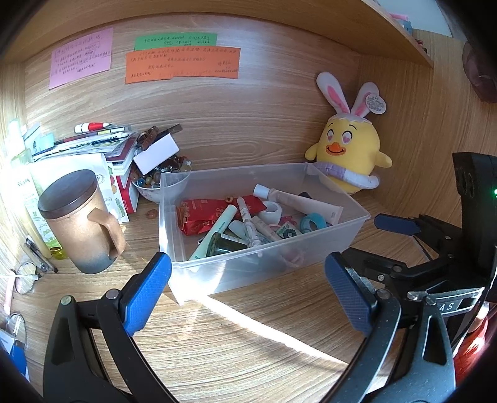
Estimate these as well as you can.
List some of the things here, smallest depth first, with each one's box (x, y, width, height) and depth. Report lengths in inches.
1. clear plastic bin: [159, 163, 211, 141]; 6.6 in
2. white pen: [237, 197, 25, 50]; 7.8 in
3. orange paper note: [125, 46, 115, 38]; 9.7 in
4. mint green tube: [189, 204, 49, 56]; 9.8 in
5. red packet: [176, 195, 90, 40]; 10.0 in
6. blue tape roll: [299, 213, 28, 21]; 10.3 in
7. white box: [133, 134, 47, 41]; 10.6 in
8. pink squeeze tube: [253, 184, 90, 41]; 10.9 in
9. white bowl: [131, 181, 30, 24]; 10.9 in
10. yellow chick plush toy: [305, 72, 87, 122]; 13.2 in

